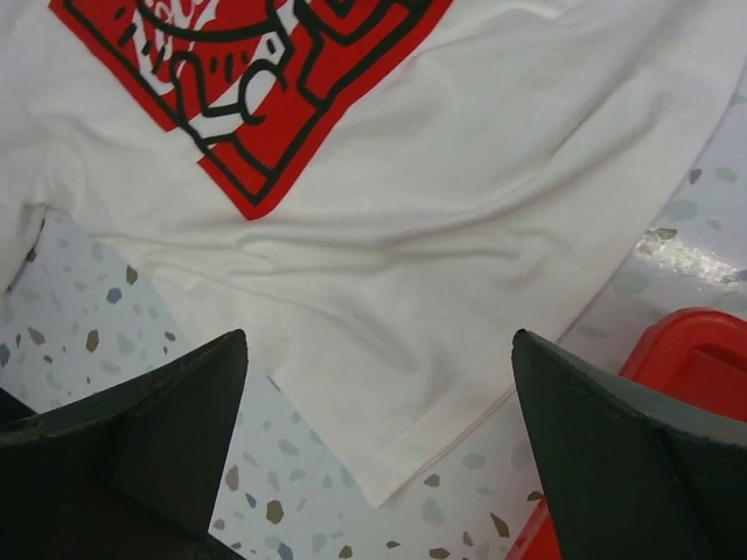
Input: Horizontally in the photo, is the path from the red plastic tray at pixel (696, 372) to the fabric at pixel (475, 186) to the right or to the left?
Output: left
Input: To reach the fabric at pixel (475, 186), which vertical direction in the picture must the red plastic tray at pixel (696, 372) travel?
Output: up
